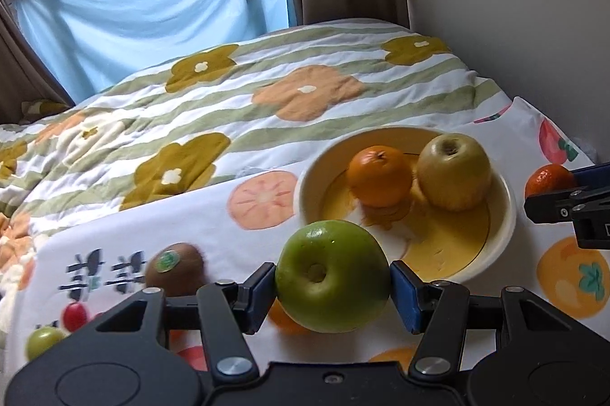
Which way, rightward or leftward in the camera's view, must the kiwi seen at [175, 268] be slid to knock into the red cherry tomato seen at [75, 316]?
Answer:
leftward
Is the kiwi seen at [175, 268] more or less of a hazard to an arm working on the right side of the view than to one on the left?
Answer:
less
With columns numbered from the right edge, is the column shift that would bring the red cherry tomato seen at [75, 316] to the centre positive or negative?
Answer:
negative
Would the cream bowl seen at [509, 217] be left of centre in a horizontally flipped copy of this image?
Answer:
yes
